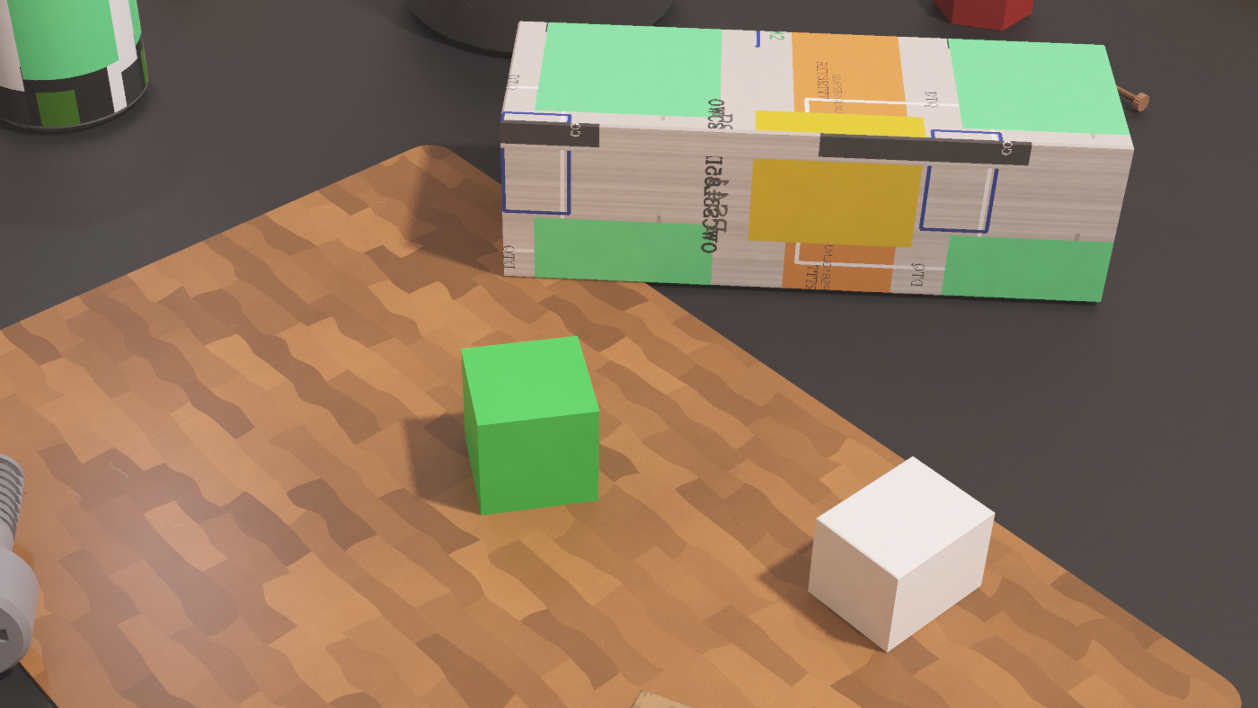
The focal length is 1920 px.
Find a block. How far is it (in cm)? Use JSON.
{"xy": [899, 553], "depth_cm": 54.4}
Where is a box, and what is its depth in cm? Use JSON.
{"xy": [811, 161], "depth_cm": 65.5}
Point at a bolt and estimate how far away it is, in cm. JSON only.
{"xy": [1137, 100], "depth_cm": 78.8}
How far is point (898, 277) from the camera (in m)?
0.684
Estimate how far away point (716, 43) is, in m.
0.694
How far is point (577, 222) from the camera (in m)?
0.676
